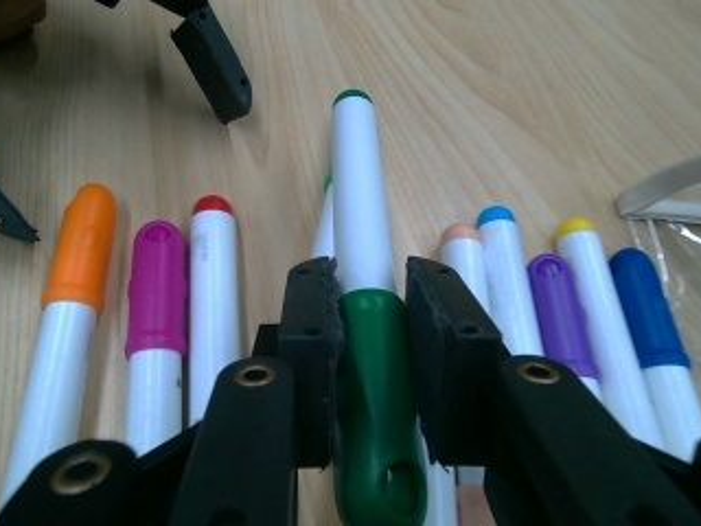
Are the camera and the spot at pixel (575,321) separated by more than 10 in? no
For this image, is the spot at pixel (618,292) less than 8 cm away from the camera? no
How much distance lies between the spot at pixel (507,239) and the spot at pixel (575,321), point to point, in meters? ~0.036 m
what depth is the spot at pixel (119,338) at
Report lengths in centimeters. 14.8 cm from the camera.
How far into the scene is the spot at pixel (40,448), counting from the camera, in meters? It's 0.117 m away.
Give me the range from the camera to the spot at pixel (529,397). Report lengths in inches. Roughly 2.6 in.
